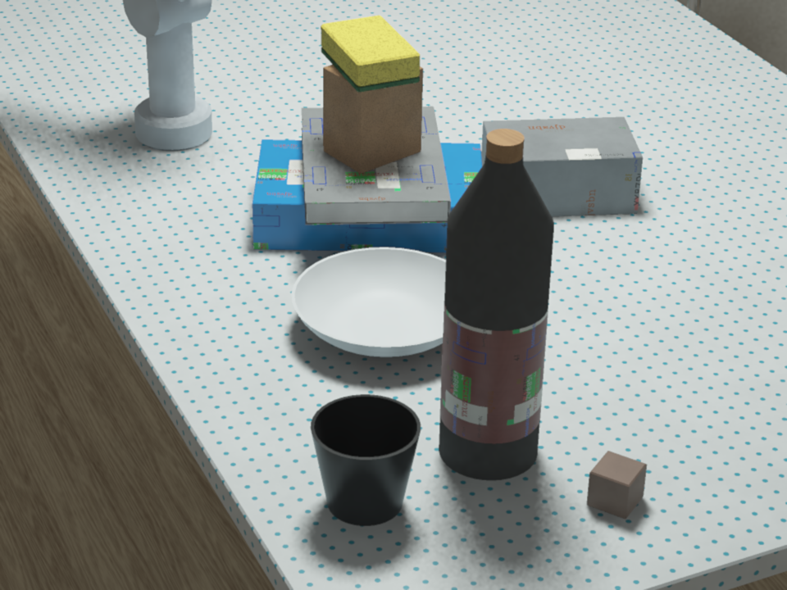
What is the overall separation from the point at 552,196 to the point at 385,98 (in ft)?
0.75

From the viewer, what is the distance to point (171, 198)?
201.5 centimetres

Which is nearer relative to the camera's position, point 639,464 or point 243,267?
point 639,464

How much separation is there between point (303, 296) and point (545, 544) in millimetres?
401

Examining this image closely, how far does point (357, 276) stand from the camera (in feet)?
6.06

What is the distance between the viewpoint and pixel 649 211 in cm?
201.0

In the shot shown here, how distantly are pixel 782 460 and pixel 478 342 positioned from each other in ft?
1.02

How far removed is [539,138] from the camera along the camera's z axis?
2.00 m

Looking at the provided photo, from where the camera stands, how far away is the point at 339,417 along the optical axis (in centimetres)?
156.6

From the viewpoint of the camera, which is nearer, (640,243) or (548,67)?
(640,243)

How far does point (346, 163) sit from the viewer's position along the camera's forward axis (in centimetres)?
191.3

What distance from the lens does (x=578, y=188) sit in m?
1.98

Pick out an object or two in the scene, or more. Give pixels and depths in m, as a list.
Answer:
- cube (616, 484): 1.545 m
- cup (365, 435): 1.580 m

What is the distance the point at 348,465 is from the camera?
1.50 metres

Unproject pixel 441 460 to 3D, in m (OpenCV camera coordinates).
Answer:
(0.042, 0.146, 1.624)

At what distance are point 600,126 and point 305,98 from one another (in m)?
0.39

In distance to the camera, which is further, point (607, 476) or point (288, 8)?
point (288, 8)

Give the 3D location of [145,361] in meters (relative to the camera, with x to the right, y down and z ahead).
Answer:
(-0.236, 0.064, 1.759)
